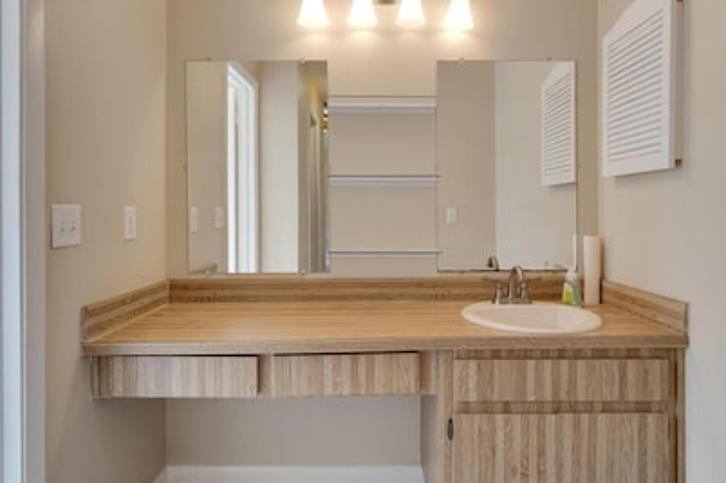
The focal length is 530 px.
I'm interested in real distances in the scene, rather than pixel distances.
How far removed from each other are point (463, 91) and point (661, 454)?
5.00 ft

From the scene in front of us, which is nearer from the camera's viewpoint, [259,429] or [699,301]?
[699,301]

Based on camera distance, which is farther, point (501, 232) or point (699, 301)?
point (501, 232)

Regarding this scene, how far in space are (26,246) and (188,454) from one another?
1358 mm

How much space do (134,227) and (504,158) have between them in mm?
1509

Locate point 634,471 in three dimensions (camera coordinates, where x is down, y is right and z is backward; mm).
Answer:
(704, 843, -1662)

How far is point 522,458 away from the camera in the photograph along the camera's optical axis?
1.67m

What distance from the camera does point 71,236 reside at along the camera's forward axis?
1.55 meters

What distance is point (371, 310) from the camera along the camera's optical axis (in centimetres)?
210

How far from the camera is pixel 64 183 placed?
153 centimetres

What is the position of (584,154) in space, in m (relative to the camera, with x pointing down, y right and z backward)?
(-0.38, 0.96, -2.25)

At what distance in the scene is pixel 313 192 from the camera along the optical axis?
90.2 inches

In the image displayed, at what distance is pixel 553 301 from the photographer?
7.37 ft

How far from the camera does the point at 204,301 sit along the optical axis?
2297 mm

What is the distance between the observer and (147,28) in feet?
6.74

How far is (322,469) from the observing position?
2.37 meters

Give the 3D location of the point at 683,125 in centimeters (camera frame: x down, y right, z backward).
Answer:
(-35, 97, -156)

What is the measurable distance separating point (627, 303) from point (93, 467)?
1.89m

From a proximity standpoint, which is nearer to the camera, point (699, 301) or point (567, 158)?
point (699, 301)

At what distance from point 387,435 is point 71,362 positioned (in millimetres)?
1318

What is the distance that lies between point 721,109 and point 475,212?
3.44ft
